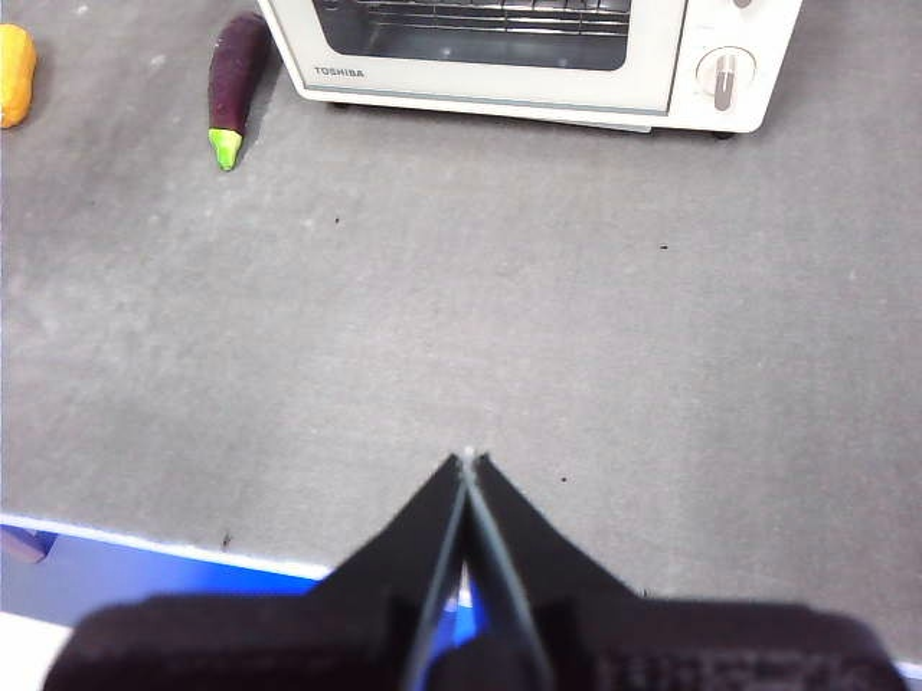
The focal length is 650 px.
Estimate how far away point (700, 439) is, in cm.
39.3
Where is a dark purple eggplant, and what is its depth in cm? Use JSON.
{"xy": [241, 49], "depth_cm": 56.7}
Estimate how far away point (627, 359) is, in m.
0.423
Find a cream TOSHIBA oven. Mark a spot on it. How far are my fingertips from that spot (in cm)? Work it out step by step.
Where the fingertips would meet: pixel (471, 468), depth ≈ 13.4 cm
Cream TOSHIBA oven: pixel (641, 65), depth ≈ 44.4 cm
Ahead = object depth − fingertip depth = 44.4 − 13.4 = 31.0 cm
Right of the fingertips ≈ 11.5 cm
Down from the fingertips ≈ -21.5 cm
Straight-line distance = √(ahead² + right² + down²) = √(31.0² + 11.5² + (-21.5)²) = 39.4 cm
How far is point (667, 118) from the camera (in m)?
0.473
